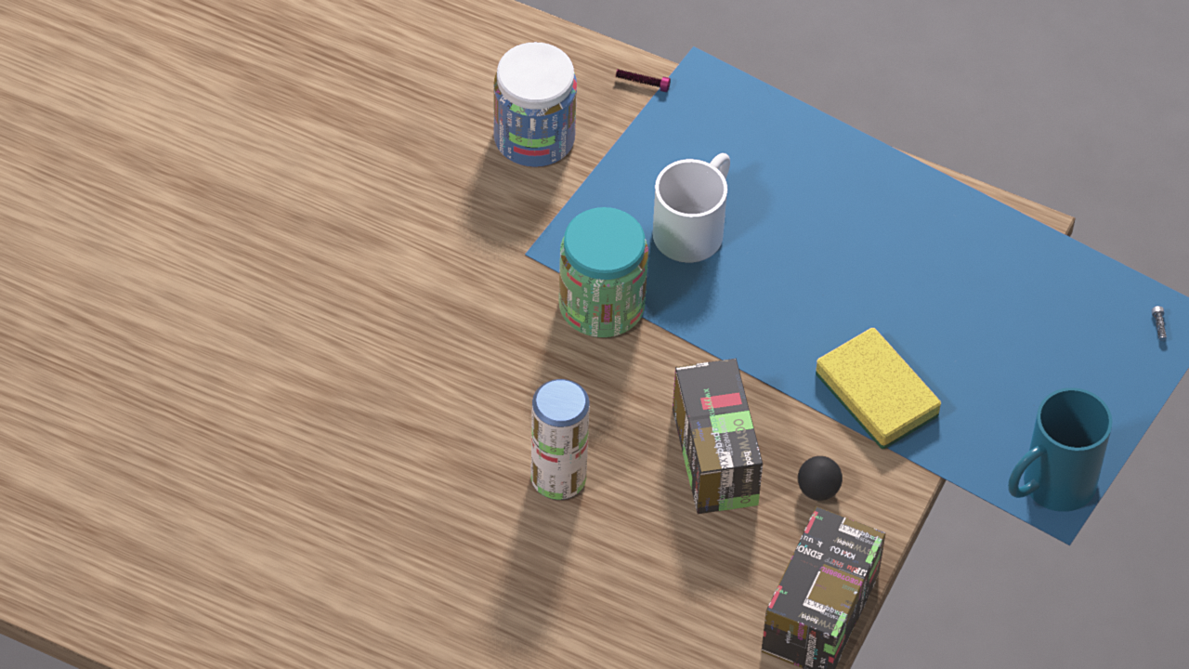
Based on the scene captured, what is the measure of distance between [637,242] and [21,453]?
0.62 m

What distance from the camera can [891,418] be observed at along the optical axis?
359.6cm

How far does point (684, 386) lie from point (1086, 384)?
16.01 inches

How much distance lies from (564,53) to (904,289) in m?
0.41

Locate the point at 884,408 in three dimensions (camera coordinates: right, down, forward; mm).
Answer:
(279, 71, 3602)

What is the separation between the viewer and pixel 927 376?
365.4cm

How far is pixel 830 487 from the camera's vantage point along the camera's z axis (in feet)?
11.62

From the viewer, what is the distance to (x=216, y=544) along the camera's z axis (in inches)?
138.89

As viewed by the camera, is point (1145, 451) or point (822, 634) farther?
point (1145, 451)

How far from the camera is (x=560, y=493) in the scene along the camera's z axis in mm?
3552

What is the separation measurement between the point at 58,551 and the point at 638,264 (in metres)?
0.61

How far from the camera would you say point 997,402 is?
143.25 inches

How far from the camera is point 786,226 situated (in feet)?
12.32

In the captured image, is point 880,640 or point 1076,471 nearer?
point 1076,471

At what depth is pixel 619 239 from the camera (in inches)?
141.84

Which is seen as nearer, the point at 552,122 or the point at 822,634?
the point at 822,634

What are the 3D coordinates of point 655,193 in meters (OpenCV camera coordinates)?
(0.060, -0.138, 3.687)
